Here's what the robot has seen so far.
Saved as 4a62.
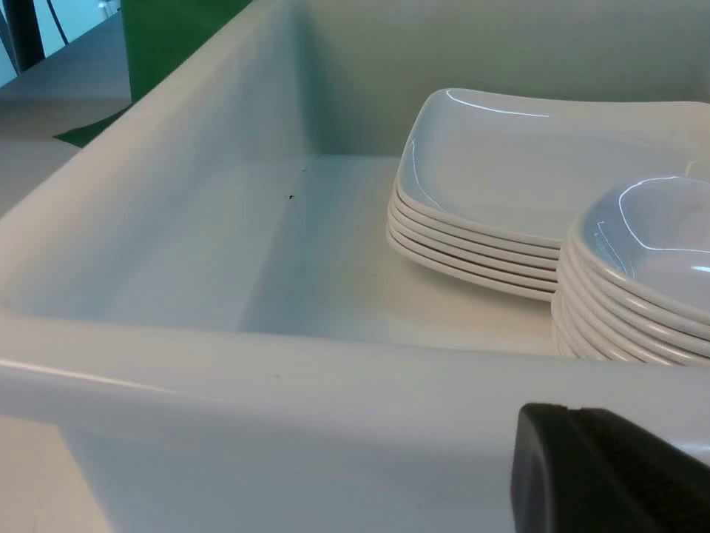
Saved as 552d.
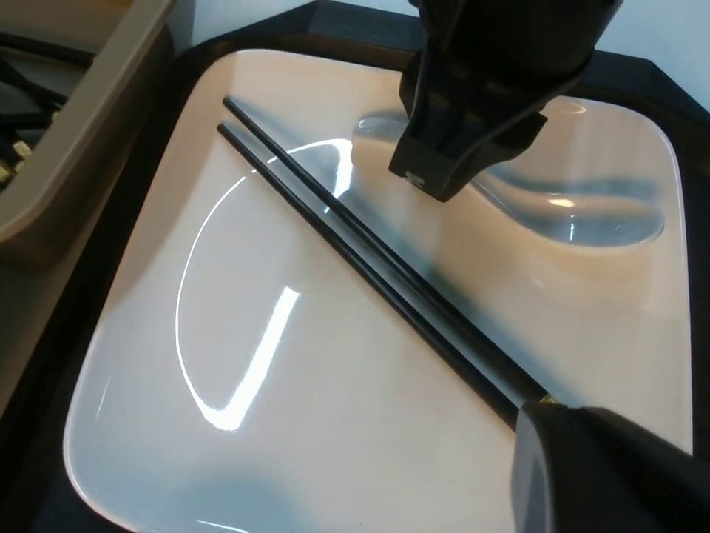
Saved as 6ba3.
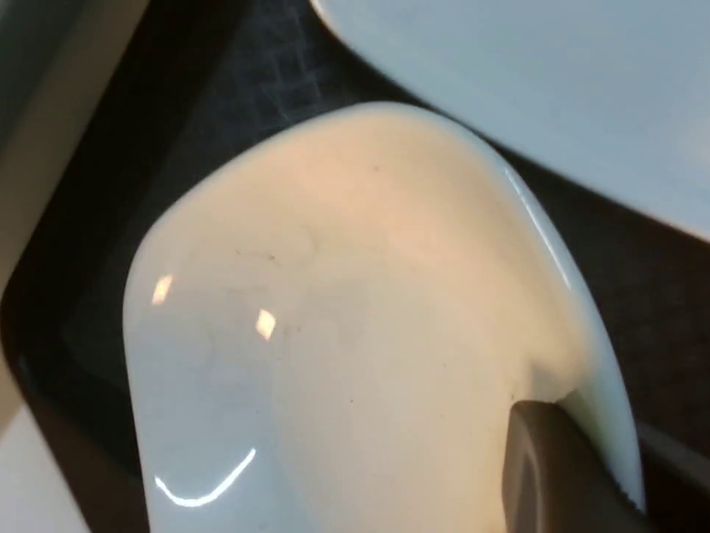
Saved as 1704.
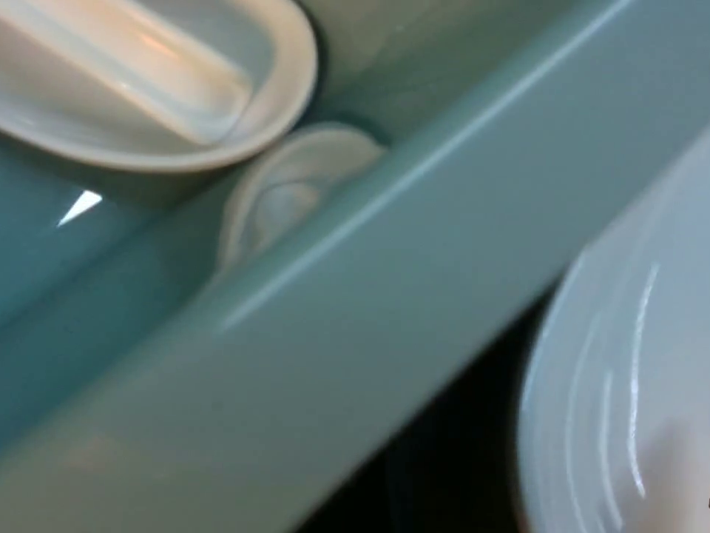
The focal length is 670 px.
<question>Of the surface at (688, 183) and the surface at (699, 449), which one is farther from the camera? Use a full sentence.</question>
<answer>Of the surface at (699, 449) and the surface at (688, 183), the one farther from the camera is the surface at (688, 183).</answer>
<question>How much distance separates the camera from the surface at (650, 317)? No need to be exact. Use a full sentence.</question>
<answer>The estimated depth of the surface at (650, 317) from the camera is 14cm.</answer>
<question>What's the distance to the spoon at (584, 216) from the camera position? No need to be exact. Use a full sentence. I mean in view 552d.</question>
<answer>From where the picture was taken, the spoon at (584, 216) is about 32cm away.</answer>
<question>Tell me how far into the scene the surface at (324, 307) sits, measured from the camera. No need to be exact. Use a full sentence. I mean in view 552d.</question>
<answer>Looking through the camera, the surface at (324, 307) is about 29cm away.</answer>
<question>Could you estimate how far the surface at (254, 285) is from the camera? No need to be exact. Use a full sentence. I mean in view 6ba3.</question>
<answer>The distance between the camera and the surface at (254, 285) comes out to 16cm.</answer>
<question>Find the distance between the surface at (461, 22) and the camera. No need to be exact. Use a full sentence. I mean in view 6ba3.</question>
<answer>The distance from the camera to the surface at (461, 22) is 20cm.</answer>
